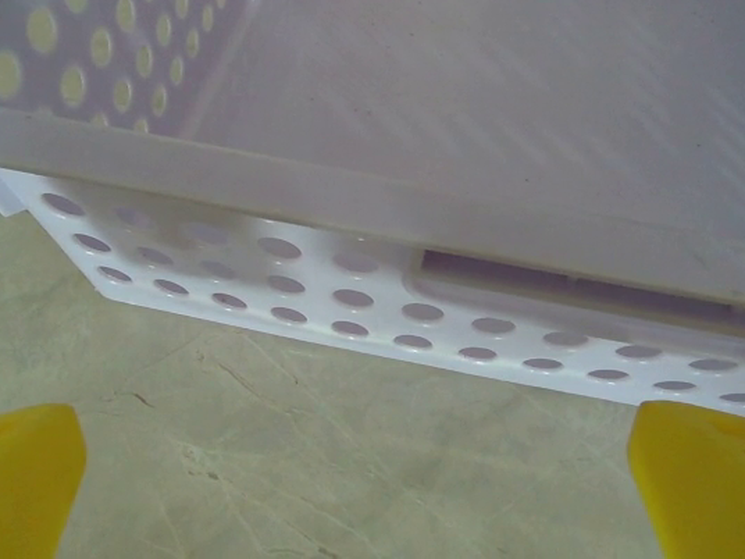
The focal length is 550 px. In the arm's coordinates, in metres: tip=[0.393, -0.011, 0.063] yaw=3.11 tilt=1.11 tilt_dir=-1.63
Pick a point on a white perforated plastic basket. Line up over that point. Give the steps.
White perforated plastic basket: at (542, 89)
Spot straight below the gripper: (343, 492)
Error right in the image ~ 0.076 m
Error up in the image ~ 0.140 m
Image right, in the arm's axes = (cos(yaw), sin(yaw)) = (cos(3.11), sin(3.11)) = (-1.000, 0.032)
Image up, in the arm's axes = (-sin(yaw), cos(yaw)) = (-0.032, -1.000)
Move = error right * image right + error up * image up = 0.076 * (-1.000, 0.032) + 0.140 * (-0.032, -1.000) = (-0.080, -0.138) m
New position = tip + move = (0.393, -0.011) + (-0.080, -0.138) = (0.313, -0.149) m
Distance to move = sqrt((-0.080)**2 + (-0.138)**2) = 0.160 m
Lined up already (within 0.02 m)? 0.160 >= 0.02, so no
